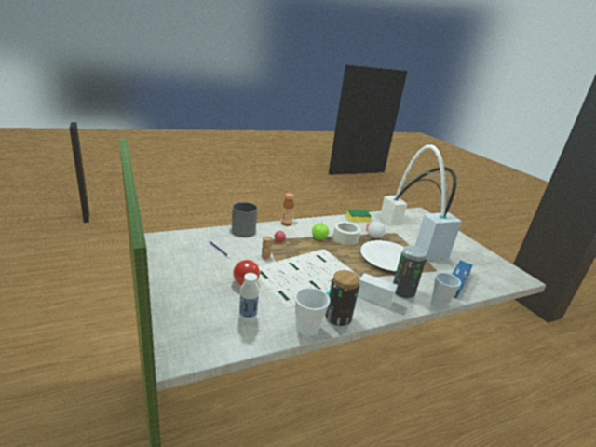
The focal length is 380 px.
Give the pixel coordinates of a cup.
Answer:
(443, 291)

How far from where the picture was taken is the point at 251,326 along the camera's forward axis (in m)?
0.954

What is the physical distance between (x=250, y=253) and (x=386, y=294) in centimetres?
46.4

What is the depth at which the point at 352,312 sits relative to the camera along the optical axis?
981 millimetres

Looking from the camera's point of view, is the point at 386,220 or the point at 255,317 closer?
the point at 255,317

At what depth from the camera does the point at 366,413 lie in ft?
5.133

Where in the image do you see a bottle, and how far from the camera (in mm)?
(288, 210), 1439 mm

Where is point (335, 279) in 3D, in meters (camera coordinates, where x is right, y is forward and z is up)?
(0.094, 0.945, -0.141)

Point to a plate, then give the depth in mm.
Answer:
(383, 253), 1356 mm

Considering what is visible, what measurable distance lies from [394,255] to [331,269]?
0.269 metres

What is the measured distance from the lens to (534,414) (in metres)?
1.653

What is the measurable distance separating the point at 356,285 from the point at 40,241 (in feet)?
7.565

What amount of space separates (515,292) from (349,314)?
63.4cm

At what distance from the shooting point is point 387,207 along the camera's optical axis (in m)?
1.592

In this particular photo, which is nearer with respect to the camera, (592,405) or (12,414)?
(12,414)

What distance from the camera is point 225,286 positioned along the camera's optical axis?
108.8cm

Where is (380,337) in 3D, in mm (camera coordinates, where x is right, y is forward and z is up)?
(430, 1978, -595)

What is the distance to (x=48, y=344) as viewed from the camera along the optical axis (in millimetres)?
1692

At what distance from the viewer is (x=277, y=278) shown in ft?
3.771

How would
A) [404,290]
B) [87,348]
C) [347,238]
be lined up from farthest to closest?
[87,348]
[347,238]
[404,290]
